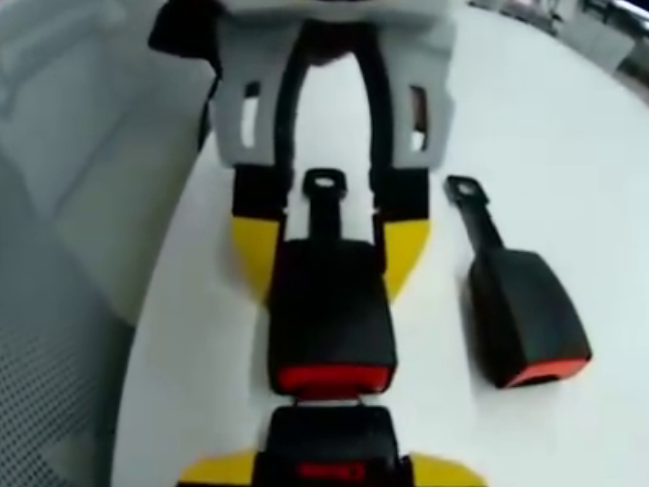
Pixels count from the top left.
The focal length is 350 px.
> Depth to the spot at pixel (198, 255), please. Round it. Use a full sentence.
Measured from the camera, the spot at pixel (198, 255) is 0.19 metres away.
> Say whether the spot at pixel (576, 74) is located less than 2 metres from the camera that shot this.
Yes
> Report the point-to-point distance between the spot at pixel (198, 255) and the spot at pixel (373, 136). Round it. Use a full sentence.
The actual distance between the spot at pixel (198, 255) and the spot at pixel (373, 136) is close to 0.12 metres.
> Is the spot at pixel (563, 361) farther from the camera than the spot at pixel (597, 357)?
No
> Which one is less deep in the scene, the spot at pixel (223, 296) or the spot at pixel (373, 136)? Use a full sentence.
Comparing how far the spot at pixel (223, 296) and the spot at pixel (373, 136) are from the camera, the nearer is the spot at pixel (373, 136).
> Distance of the spot at pixel (550, 219) from the lens? Round it. Use a full sentence.
The image puts the spot at pixel (550, 219) at a depth of 0.23 metres.
